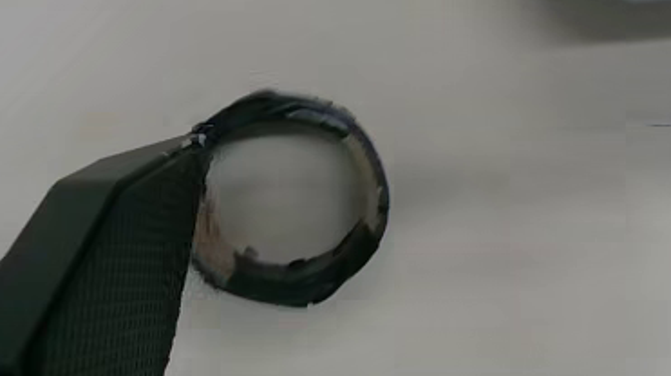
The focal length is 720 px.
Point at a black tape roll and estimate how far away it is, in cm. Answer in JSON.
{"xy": [304, 282], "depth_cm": 14.0}
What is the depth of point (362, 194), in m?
0.149
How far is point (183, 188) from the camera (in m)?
0.094
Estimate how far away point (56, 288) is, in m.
0.062
